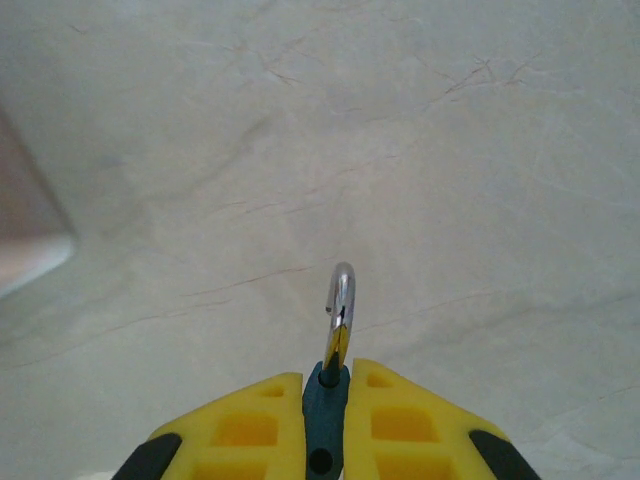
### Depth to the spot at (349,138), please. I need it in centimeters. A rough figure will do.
18 cm.

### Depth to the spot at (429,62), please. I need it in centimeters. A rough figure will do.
18 cm.

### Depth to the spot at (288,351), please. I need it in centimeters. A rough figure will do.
19 cm.

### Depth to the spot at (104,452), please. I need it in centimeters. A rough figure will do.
19 cm.

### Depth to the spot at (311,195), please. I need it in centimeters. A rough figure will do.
18 cm.

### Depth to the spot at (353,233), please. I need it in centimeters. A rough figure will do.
18 cm.

